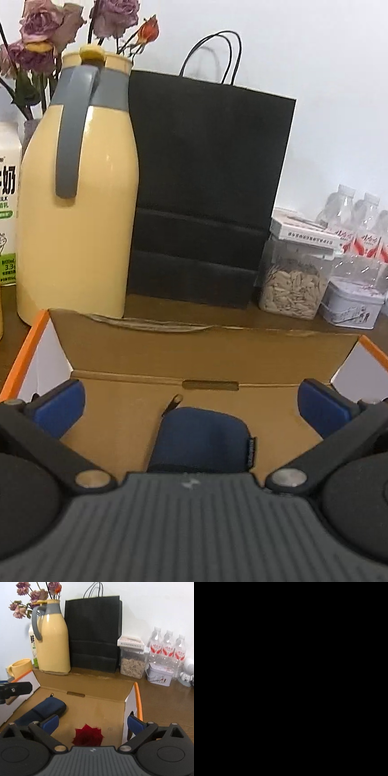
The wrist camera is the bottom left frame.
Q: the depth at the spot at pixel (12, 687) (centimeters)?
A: 11.1 centimeters
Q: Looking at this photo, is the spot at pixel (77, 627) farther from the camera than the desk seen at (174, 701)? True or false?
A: true
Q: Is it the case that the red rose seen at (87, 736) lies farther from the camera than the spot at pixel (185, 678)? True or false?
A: false
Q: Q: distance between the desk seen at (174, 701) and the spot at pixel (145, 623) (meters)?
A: 0.363 meters
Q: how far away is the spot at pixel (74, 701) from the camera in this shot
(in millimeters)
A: 301 millimeters
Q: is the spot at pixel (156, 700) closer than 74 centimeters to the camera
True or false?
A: true
